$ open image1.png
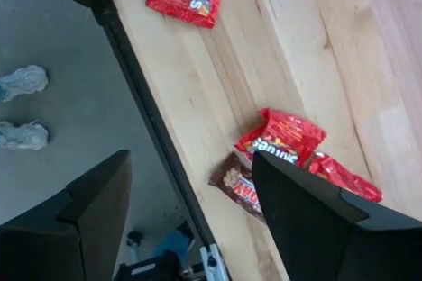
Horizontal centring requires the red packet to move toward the left.
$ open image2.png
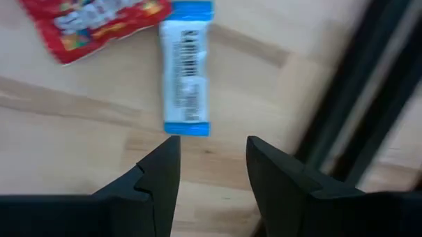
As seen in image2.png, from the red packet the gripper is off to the right.
